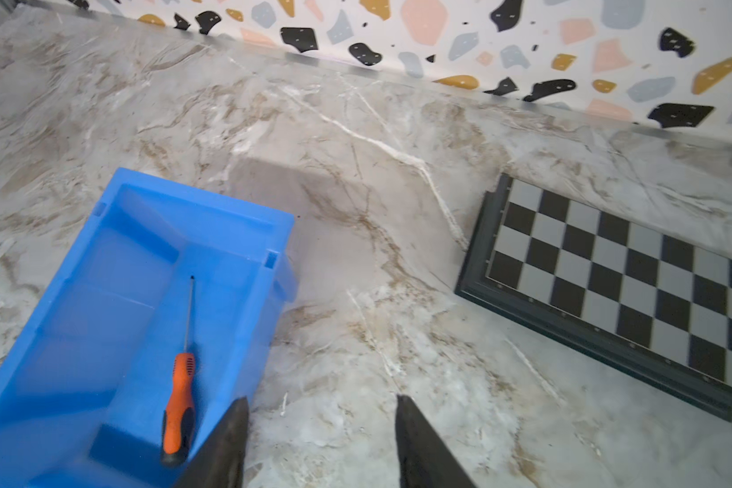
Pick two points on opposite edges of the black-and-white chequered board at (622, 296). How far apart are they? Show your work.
Physical size: about 12.6 cm
Edge pixels: (600, 360), (647, 228)
Apparent size = sqrt((647 - 600)^2 + (360 - 228)^2) = 140 px
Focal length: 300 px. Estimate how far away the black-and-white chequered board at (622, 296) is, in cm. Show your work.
Distance from the camera = focal length * physical size / apparent size = 300 * 12.6 / 140 = 27.0 cm
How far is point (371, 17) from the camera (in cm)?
38.8
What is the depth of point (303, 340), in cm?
29.8
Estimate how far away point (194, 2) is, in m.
0.445
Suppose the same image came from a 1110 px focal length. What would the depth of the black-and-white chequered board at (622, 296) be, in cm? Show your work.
Distance from the camera = focal length * physical size / apparent size = 1110 * 12.6 / 140 = 99.9 cm
